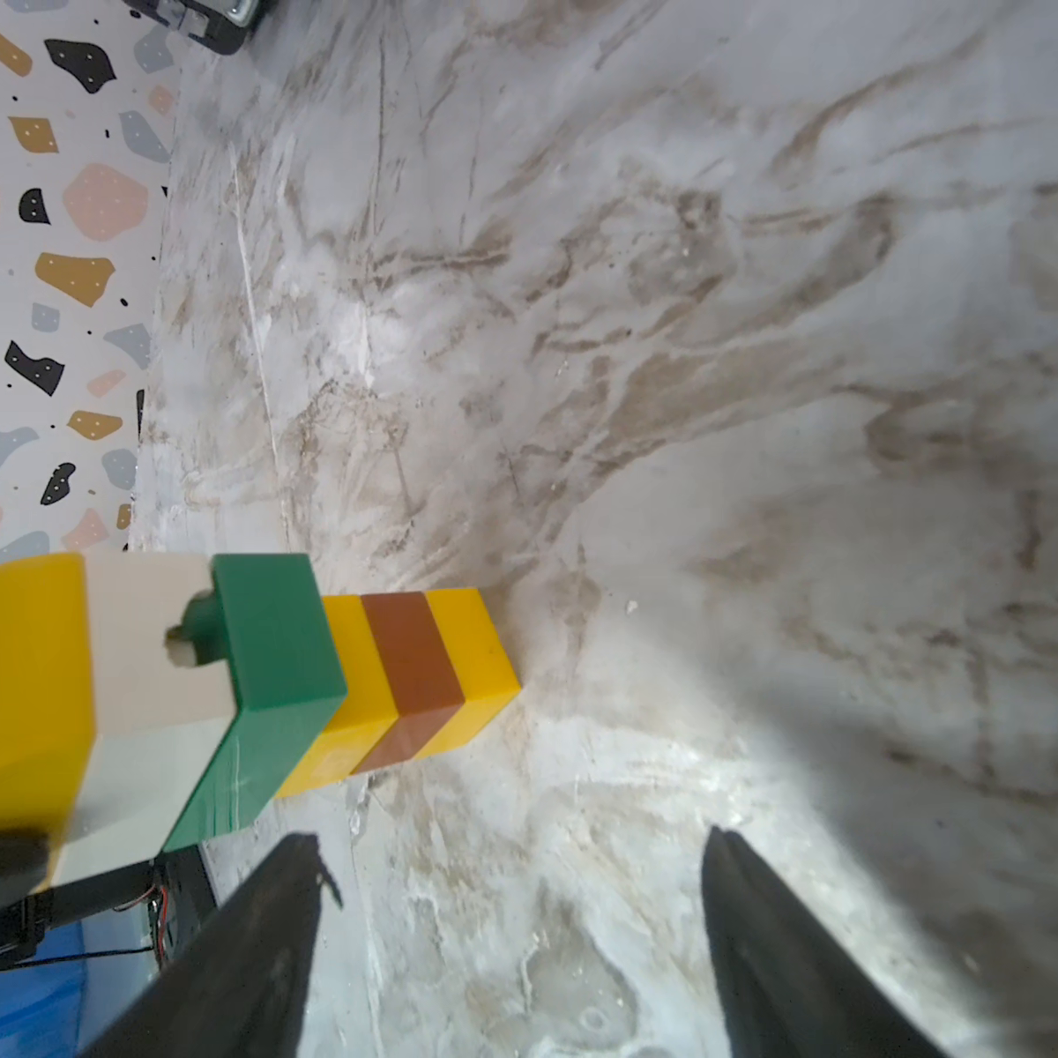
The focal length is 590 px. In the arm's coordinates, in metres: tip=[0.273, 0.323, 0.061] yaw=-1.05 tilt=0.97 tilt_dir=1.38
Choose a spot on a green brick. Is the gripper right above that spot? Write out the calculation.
Green brick: at (258, 626)
Spot straight below the gripper: (676, 799)
Offset right in the picture ≈ -0.041 m
Offset up in the picture ≈ 0.034 m
Picture right, in the arm's axes = (cos(yaw), sin(yaw)) = (cos(-1.05), sin(-1.05)) = (0.498, -0.867)
Picture up, in the arm's axes = (-sin(yaw), cos(yaw)) = (0.867, 0.498)
Move = offset right × picture right + offset up × picture up = -0.041 × (0.498, -0.867) + 0.034 × (0.867, 0.498) = (0.009, 0.052) m
Target = tip + move = (0.273, 0.323) + (0.009, 0.052) = (0.282, 0.375) m
Distance to move = √(0.009² + 0.052²) = 0.053 m
Lined up (within 0.02 m)? 0.053 ≥ 0.02, so no
